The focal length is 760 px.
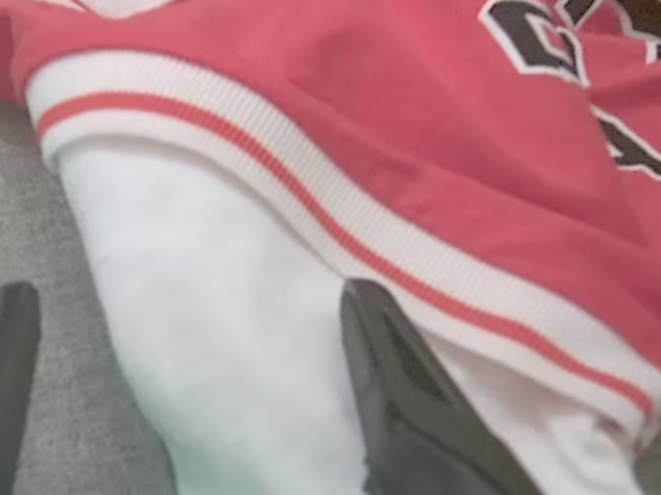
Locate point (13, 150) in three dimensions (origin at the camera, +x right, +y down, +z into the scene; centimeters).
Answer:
(-7.0, -2.2, 16.0)

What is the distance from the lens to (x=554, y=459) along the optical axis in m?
0.113

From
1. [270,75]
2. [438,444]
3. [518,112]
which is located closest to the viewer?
[438,444]

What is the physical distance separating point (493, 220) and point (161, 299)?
5.8 cm

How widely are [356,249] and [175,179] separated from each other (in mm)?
31

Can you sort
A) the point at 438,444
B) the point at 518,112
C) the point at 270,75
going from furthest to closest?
the point at 518,112 → the point at 270,75 → the point at 438,444

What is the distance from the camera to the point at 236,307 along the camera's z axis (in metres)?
0.108

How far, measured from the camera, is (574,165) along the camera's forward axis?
0.151 meters

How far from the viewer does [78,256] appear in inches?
5.57

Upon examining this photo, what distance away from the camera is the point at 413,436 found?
3.36 inches

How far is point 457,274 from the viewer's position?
125mm

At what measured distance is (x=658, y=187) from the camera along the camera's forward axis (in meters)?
0.184

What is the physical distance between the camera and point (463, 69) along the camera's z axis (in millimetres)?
163

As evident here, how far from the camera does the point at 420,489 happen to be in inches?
3.33

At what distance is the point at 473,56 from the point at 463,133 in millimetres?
27

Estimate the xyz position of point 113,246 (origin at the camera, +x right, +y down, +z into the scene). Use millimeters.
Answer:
(-32, 0, 110)

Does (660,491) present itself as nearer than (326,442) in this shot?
No

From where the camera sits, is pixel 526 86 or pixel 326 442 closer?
pixel 326 442

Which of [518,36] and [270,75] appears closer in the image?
[270,75]

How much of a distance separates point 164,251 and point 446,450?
49 millimetres

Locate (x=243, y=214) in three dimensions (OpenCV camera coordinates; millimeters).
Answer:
(-13, -5, 115)

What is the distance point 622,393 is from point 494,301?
22 millimetres

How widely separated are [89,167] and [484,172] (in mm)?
71
